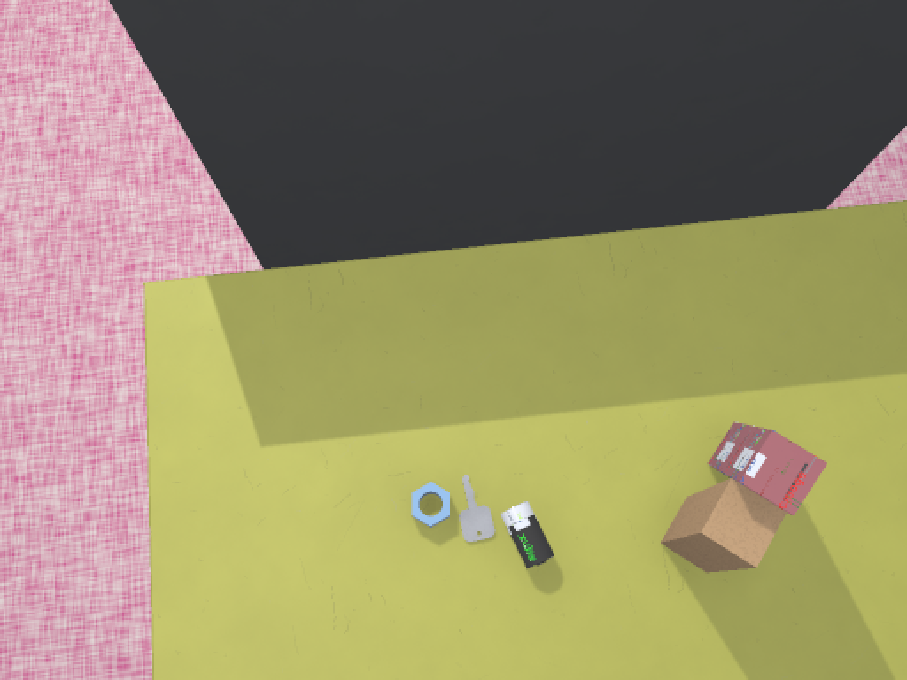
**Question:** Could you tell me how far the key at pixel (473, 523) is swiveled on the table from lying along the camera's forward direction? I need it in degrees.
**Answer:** 13 degrees

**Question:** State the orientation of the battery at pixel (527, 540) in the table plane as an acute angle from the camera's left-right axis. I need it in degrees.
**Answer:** 64 degrees

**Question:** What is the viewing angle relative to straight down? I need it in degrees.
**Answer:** 16 degrees

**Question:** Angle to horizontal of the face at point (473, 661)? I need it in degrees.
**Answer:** 0 degrees

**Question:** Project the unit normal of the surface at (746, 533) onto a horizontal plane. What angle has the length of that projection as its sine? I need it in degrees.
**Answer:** 0 degrees

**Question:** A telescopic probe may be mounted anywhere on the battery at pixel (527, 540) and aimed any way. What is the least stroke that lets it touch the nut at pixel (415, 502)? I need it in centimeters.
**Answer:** 4 cm

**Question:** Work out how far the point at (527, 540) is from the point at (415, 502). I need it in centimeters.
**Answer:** 10 cm

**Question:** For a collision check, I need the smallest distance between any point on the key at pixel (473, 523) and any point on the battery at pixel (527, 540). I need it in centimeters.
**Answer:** 1 cm

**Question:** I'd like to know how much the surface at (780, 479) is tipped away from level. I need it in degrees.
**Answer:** 15 degrees

